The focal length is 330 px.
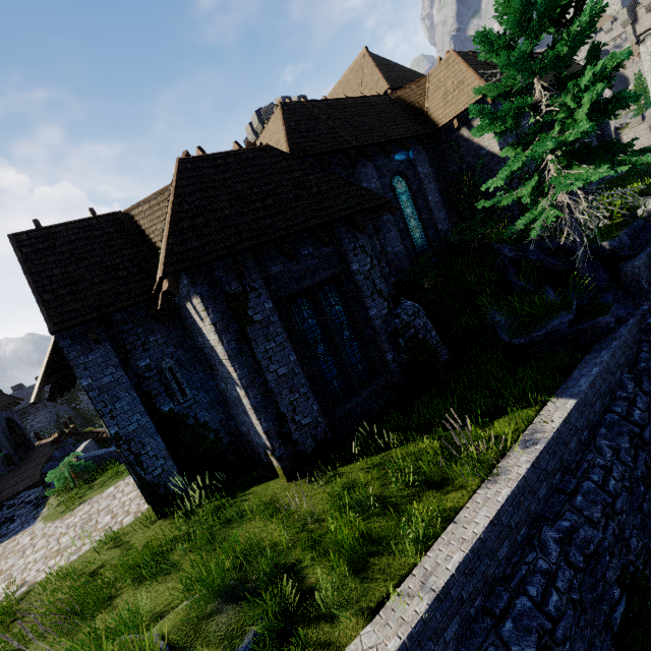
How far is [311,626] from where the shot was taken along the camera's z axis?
4984 mm

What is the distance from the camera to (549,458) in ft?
21.0

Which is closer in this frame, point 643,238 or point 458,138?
point 643,238

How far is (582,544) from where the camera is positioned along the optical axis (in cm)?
576

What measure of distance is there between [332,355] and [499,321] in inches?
212

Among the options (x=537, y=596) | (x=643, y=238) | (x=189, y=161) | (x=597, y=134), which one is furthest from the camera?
(x=597, y=134)

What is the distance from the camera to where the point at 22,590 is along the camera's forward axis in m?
8.79

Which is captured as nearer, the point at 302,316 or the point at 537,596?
the point at 537,596

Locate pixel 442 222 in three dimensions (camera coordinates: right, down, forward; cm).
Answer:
(603, -530, 1672)

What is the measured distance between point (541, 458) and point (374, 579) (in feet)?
12.6

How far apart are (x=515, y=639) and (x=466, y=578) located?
3.29 feet

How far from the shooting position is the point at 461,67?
1541 centimetres

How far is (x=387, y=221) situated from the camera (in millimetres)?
14703

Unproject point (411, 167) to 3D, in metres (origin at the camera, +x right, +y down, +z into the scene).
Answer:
(4.25, -7.83, 16.11)

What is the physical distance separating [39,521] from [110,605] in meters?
9.39

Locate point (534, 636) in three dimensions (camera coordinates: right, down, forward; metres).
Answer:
(3.09, 4.59, 4.81)

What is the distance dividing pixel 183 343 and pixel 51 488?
12.7m

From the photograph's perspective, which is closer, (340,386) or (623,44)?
(340,386)

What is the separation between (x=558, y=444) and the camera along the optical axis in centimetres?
663

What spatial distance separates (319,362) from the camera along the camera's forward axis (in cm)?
928

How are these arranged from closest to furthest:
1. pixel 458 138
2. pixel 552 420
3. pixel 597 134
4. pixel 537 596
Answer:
pixel 537 596, pixel 552 420, pixel 458 138, pixel 597 134

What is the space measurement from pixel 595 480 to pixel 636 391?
336 centimetres

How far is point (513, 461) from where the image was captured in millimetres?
6285
